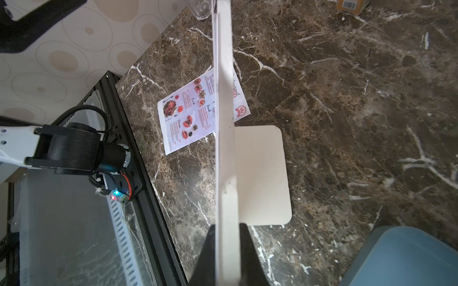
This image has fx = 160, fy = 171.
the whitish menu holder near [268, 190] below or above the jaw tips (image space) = Above
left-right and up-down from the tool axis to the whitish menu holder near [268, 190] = Right by 6.3 cm; down by 9.2 cm
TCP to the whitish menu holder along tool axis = 13.7 cm
